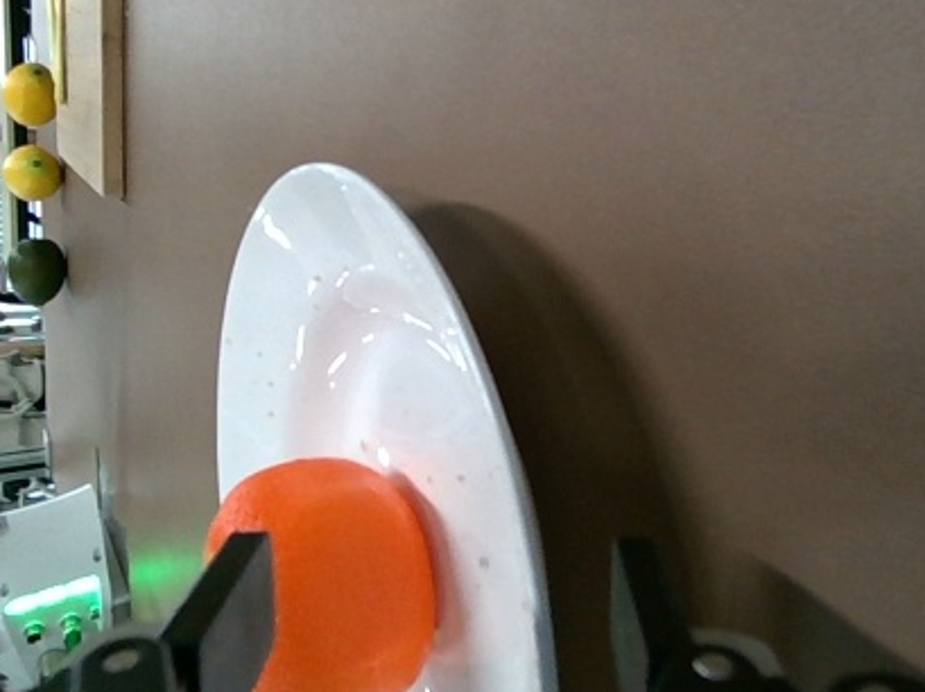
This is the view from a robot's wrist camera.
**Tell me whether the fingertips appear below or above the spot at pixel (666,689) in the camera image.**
above

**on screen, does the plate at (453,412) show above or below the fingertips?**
above

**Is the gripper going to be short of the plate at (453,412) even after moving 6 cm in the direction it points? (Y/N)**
Y

